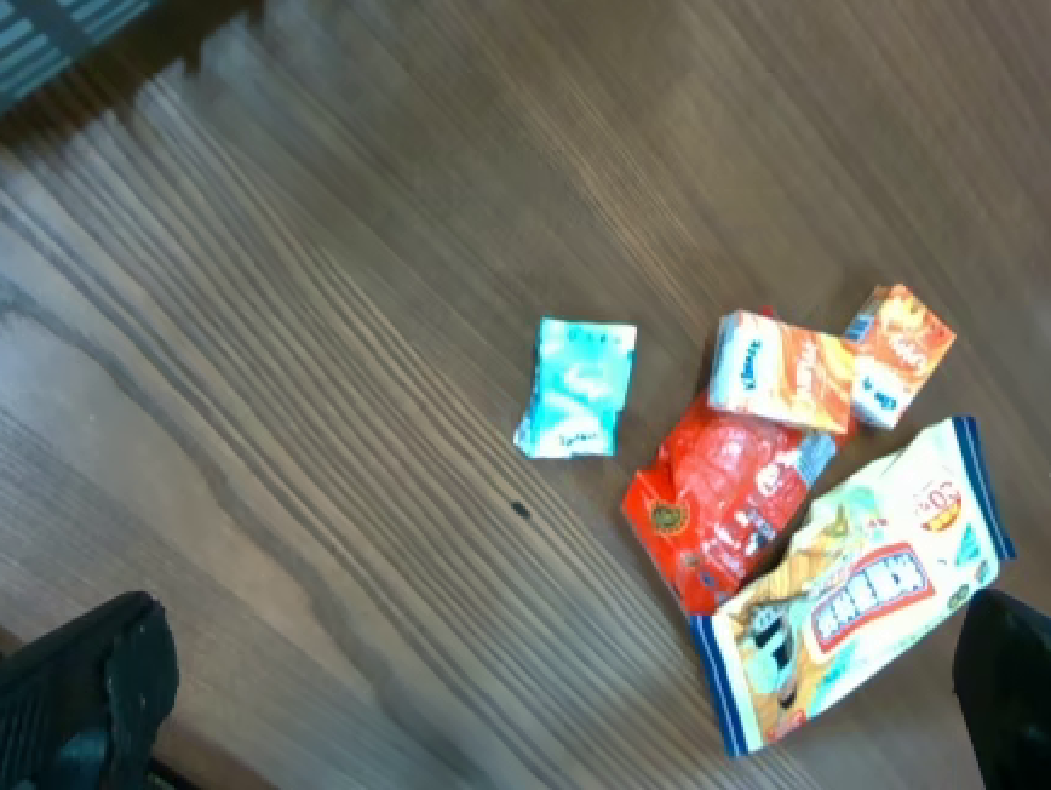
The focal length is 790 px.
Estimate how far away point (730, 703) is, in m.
0.47
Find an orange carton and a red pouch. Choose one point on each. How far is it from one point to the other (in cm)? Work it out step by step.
Orange carton: at (899, 338), depth ~ 46.8 cm
Red pouch: at (713, 502), depth ~ 43.0 cm
Gap in the image plane ~ 15.0 cm
Depth gap = 46.8 - 43.0 = 3.8 cm
Total distance = sqrt(gap in the image plane**2 + depth gap**2) = sqrt(15.0**2 + 3.8**2) = 15.5 cm
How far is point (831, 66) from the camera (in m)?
0.46
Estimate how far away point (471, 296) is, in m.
0.41
